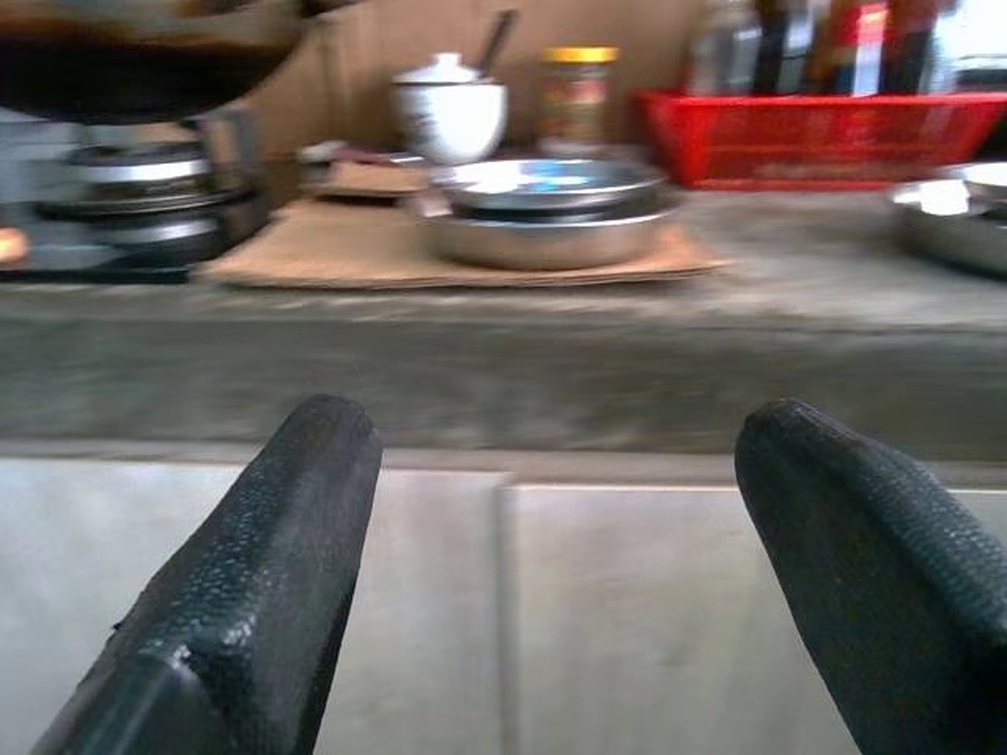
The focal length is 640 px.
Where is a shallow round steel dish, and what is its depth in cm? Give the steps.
Position in the image: (620, 235)
Edges: (429, 234), (659, 230)
Apparent span = √((659 − 429)² + (234 − 230)²) = 230 px
Physical span ≈ 12.3 cm
Distance from the camera = focal length × physical span ÷ apparent span = 640 × 12.3 ÷ 230 = 34.2 cm
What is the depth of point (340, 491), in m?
0.079
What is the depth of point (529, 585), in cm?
37.4
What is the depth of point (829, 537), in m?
0.076
